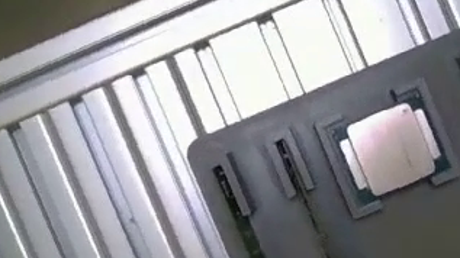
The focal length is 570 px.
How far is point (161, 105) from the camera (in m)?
0.334
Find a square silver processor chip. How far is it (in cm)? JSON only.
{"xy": [391, 150], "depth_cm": 30.9}
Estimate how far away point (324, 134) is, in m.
0.312
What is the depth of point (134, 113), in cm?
33.5
